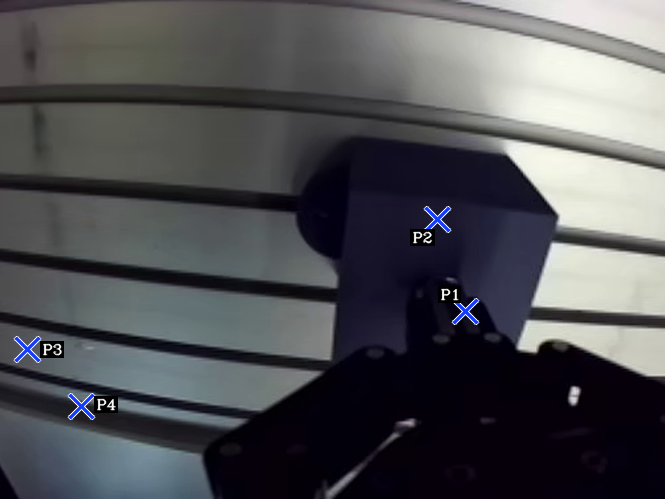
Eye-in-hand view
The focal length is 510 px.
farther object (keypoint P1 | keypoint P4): keypoint P4
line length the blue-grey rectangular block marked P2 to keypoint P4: 29.7 centimeters
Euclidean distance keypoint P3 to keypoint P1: 30.2 centimeters
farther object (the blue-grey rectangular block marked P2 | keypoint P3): keypoint P3
